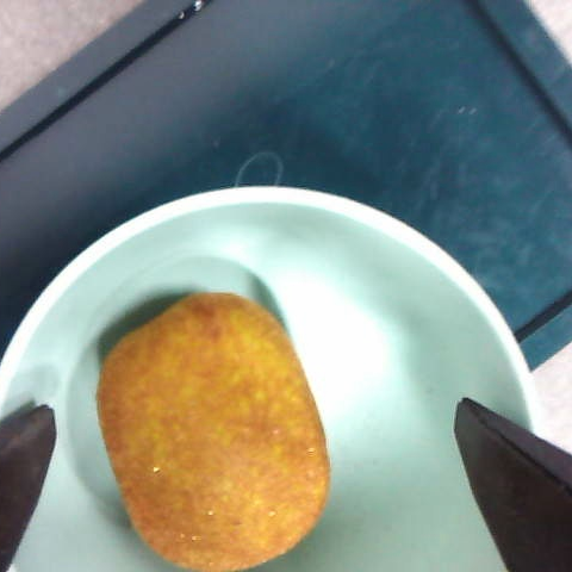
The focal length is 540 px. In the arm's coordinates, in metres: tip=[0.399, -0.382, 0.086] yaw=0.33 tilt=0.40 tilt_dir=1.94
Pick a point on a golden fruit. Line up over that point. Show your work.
Golden fruit: at (215, 433)
Spot straight below the gripper: (262, 409)
Error right in the picture ≈ -0.011 m
Error up in the picture ≈ -0.006 m
Picture right, in the arm's axes = (cos(yaw), sin(yaw)) = (cos(0.33), sin(0.33)) = (0.946, 0.324)
Picture up, in the arm's axes = (-sin(yaw), cos(yaw)) = (-0.324, 0.946)
Move = error right · picture right + error up · picture up = -0.011 · (0.946, 0.324) + (-0.006) · (-0.324, 0.946) = (-0.008, -0.009) m
New position = tip + move = (0.399, -0.382) + (-0.008, -0.009) = (0.391, -0.391) m
Length of the move = √((-0.008)² + (-0.009)²) = 0.012 m
Lined up before the move (within 0.02 m)? 0.012 < 0.02, so yes
